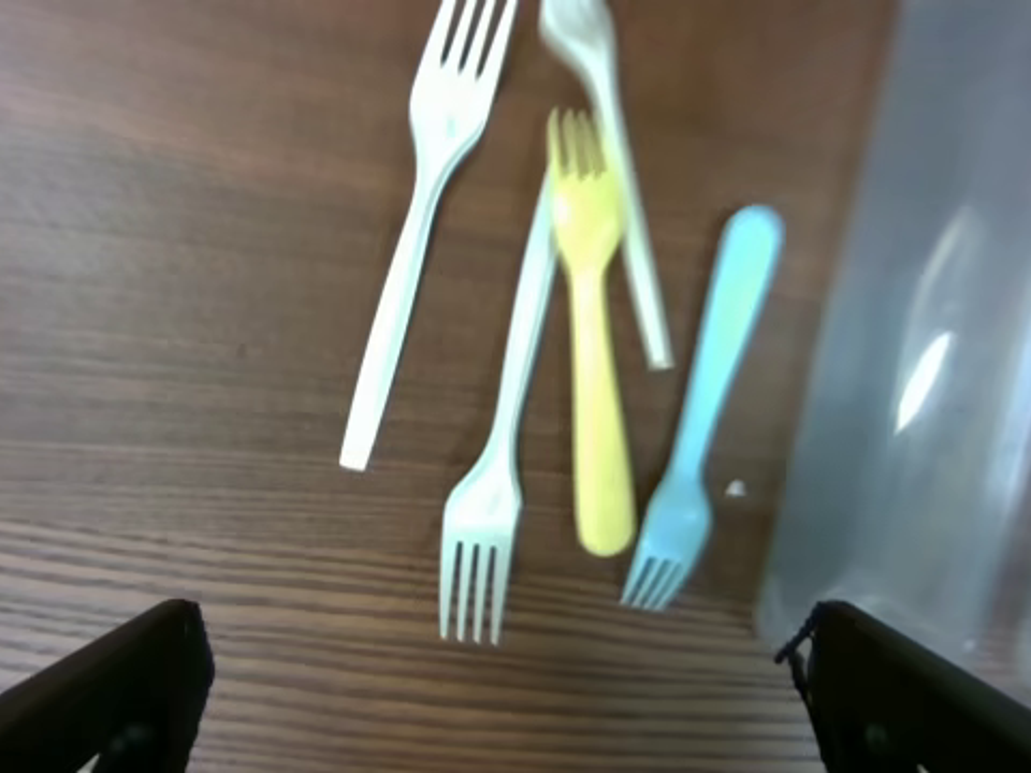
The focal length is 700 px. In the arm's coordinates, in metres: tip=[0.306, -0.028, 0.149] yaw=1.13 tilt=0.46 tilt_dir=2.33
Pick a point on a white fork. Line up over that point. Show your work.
White fork: at (456, 78)
Going straight down, the gripper lands at: (428, 468)
Offset right in the image ≈ 0.008 m
Offset up in the image ≈ 0.137 m
Image right, in the arm's axes = (cos(yaw), sin(yaw)) = (cos(1.13), sin(1.13)) = (0.427, 0.904)
Image up, in the arm's axes = (-sin(yaw), cos(yaw)) = (-0.904, 0.427)
Move = offset right × image right + offset up × image up = 0.008 × (0.427, 0.904) + 0.137 × (-0.904, 0.427) = (-0.120, 0.066) m
Target = tip + move = (0.306, -0.028) + (-0.120, 0.066) = (0.186, 0.038) m
Distance to move = √((-0.120)² + 0.066²) = 0.137 m
Already lined up (within 0.02 m)? 0.137 ≥ 0.02, so no
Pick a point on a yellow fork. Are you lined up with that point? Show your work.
Yellow fork: at (589, 215)
Going straight down, the gripper lands at: (428, 468)
Offset right in the image ≈ 0.056 m
Offset up in the image ≈ 0.092 m
Image right, in the arm's axes = (cos(yaw), sin(yaw)) = (cos(1.13), sin(1.13)) = (0.427, 0.904)
Image up, in the arm's axes = (-sin(yaw), cos(yaw)) = (-0.904, 0.427)
Move = offset right × image right + offset up × image up = 0.056 × (0.427, 0.904) + 0.092 × (-0.904, 0.427) = (-0.059, 0.090) m
Target = tip + move = (0.306, -0.028) + (-0.059, 0.090) = (0.247, 0.062) m
Distance to move = √((-0.059)² + 0.090²) = 0.108 m
Lined up (within 0.02 m)? 0.108 ≥ 0.02, so no
